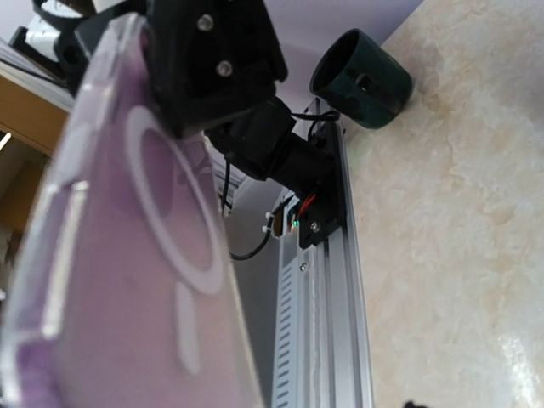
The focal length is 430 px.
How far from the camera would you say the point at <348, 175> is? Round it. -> 50 cm
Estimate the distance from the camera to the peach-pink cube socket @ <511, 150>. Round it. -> Can't see any peach-pink cube socket
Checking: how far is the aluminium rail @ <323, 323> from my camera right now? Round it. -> 40 cm
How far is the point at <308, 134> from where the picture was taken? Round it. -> 65 cm
